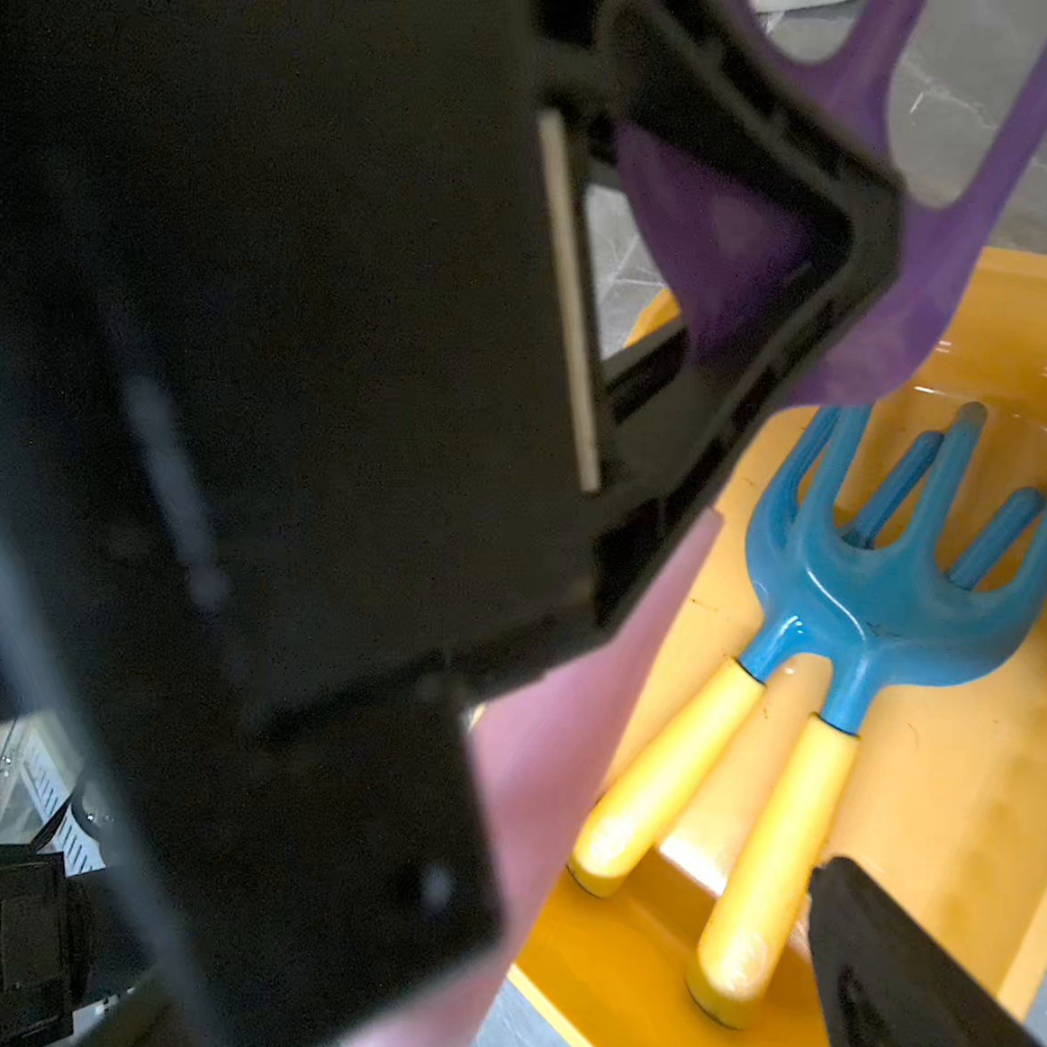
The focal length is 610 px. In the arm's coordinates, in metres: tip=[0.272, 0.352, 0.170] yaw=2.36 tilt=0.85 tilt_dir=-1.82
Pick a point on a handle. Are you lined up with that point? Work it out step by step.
Handle: at (659, 781)
Going straight down, the gripper lands at: (763, 780)
Error right in the image ≈ -0.034 m
Error up in the image ≈ -0.001 m
Image right, in the arm's axes = (cos(yaw), sin(yaw)) = (cos(2.36), sin(2.36)) = (-0.710, 0.704)
Image up, in the arm's axes = (-sin(yaw), cos(yaw)) = (-0.704, -0.710)
Move = error right × image right + error up × image up = -0.034 × (-0.710, 0.704) + (-0.001) × (-0.704, -0.710) = (0.025, -0.023) m
Goal = tip + move = (0.272, 0.352) + (0.025, -0.023) = (0.297, 0.329) m
Length of the move = √(0.025² + (-0.023)²) = 0.034 m
Lined up (within 0.02 m)? 0.034 ≥ 0.02, so no
